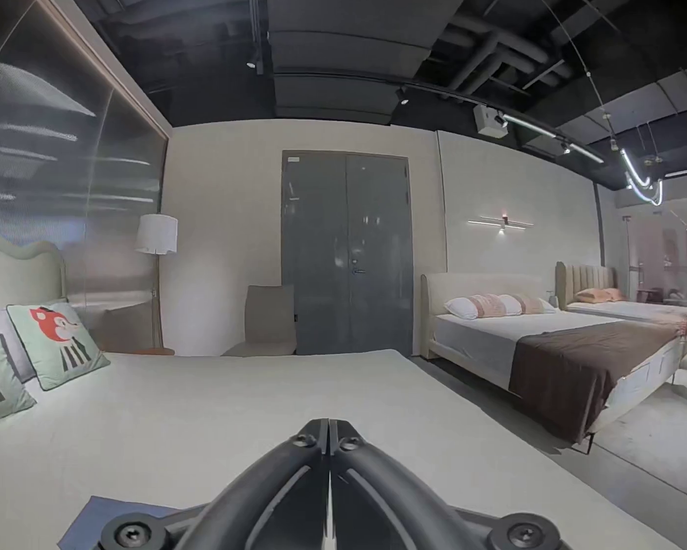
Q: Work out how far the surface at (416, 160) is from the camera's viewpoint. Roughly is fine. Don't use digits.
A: Three hundred nineteen centimetres
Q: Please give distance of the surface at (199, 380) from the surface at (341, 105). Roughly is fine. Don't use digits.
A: Three hundred centimetres
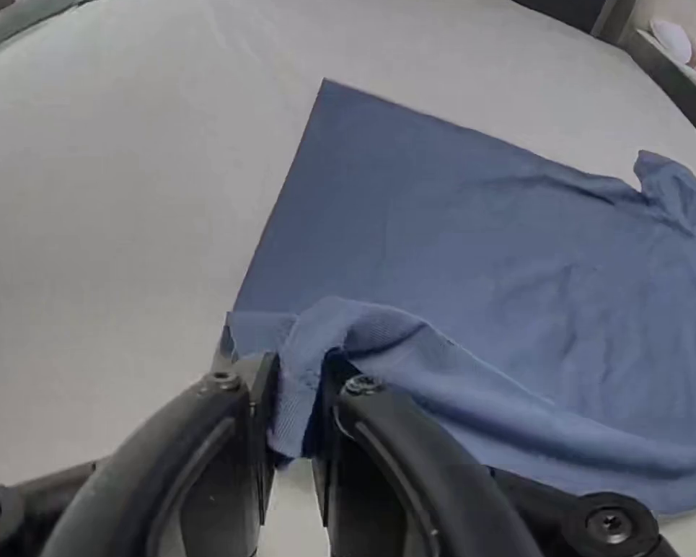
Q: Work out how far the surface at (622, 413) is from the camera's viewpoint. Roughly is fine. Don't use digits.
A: Twenty-eight centimetres
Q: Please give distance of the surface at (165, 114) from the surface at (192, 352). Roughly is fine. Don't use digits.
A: Twenty-three centimetres
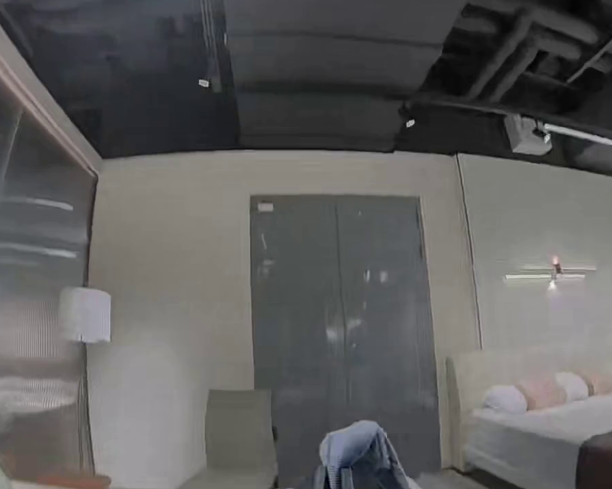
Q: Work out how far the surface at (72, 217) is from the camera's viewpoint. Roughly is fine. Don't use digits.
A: Two hundred seventy-eight centimetres
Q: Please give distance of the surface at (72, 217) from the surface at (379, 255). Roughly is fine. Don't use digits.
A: Two hundred fifty-two centimetres
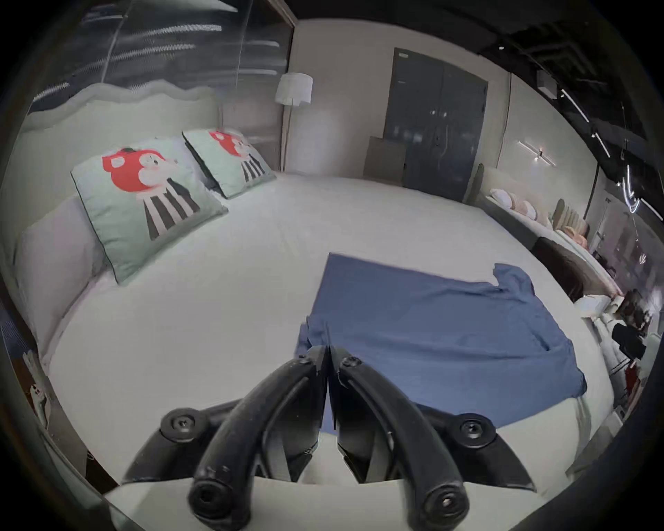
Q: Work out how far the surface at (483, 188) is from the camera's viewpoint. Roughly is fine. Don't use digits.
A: Two hundred eighteen centimetres
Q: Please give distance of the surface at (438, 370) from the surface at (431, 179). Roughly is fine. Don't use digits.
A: Two hundred ninety-eight centimetres
